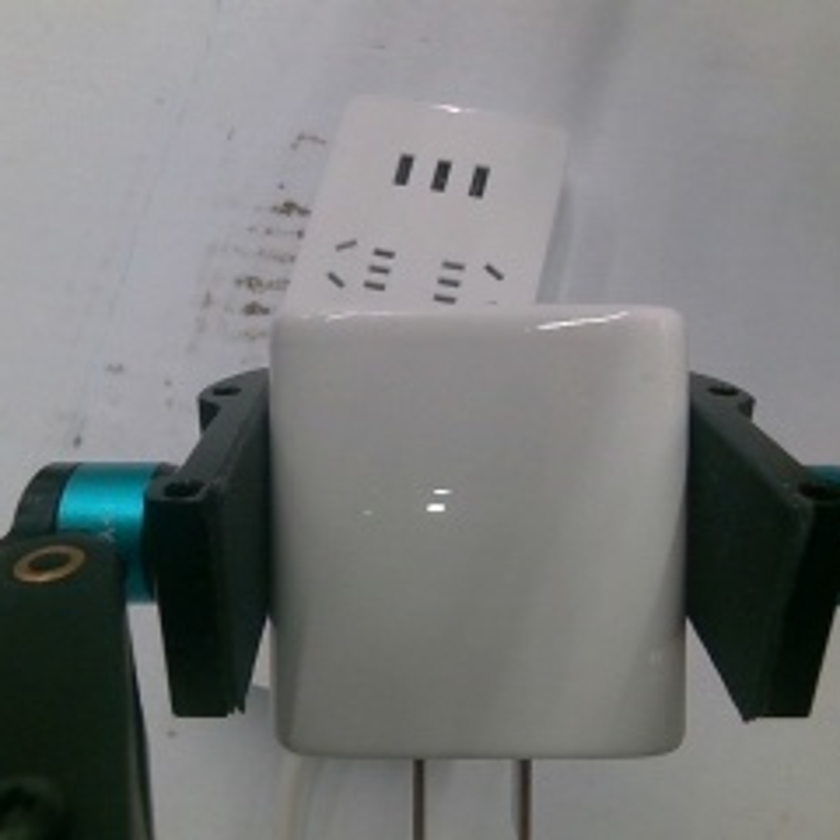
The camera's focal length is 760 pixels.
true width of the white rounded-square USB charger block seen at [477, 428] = 47 millimetres
